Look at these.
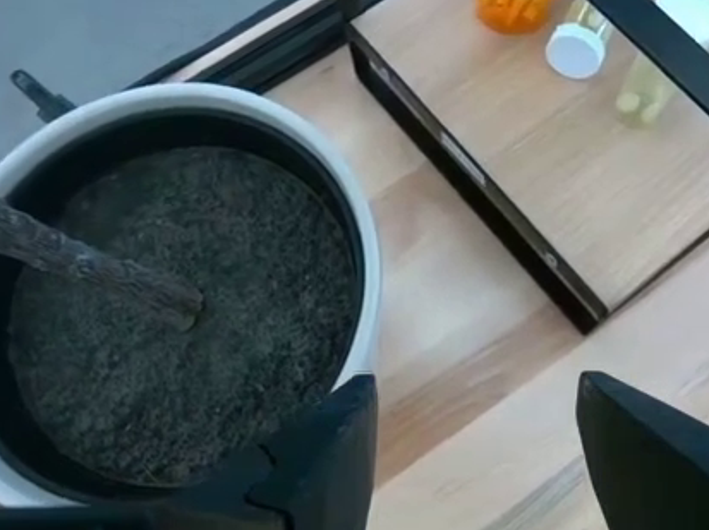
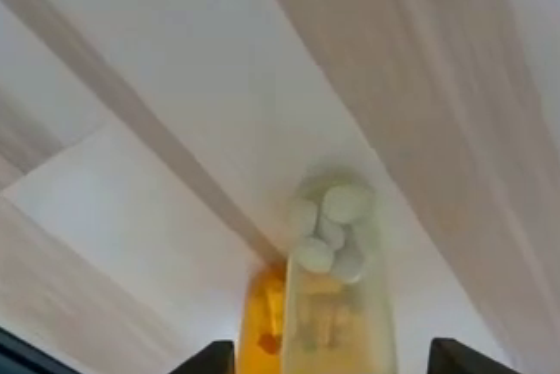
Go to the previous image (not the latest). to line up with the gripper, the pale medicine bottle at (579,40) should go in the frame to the left.
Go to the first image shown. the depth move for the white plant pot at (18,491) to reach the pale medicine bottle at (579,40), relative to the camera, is farther
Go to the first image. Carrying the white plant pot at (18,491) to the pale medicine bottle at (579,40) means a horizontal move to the right in the frame.
